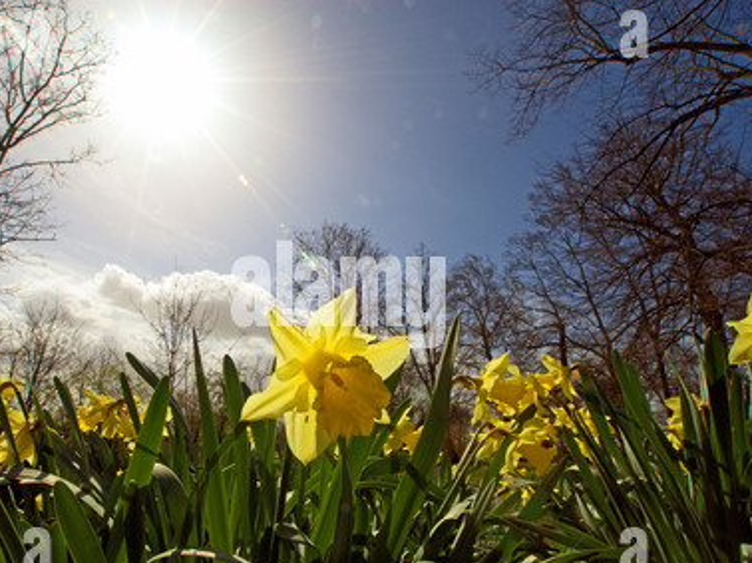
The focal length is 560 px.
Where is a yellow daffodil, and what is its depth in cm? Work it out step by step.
Pixel: (327, 378)
Edges: (287, 438), (355, 293)
Size in the image = sqrt((355 - 287)^2 + (438 - 293)^2) = 160 px
True size ≈ 9.2 cm
Distance = focal length * true size / size in the image = 560 * 9.2 / 160 = 32.2 cm
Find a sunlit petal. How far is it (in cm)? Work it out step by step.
Pixel: (305, 436)
Edges: (295, 412), (315, 458)
Size in the image = sqrt((315 - 295)^2 + (458 - 412)^2) = 50 px
True size ≈ 2.9 cm
Distance = focal length * true size / size in the image = 560 * 2.9 / 50 = 32.5 cm
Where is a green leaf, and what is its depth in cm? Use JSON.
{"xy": [416, 470], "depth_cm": 34.1}
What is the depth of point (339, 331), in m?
0.329
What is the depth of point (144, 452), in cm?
33.8
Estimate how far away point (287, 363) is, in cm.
31.8
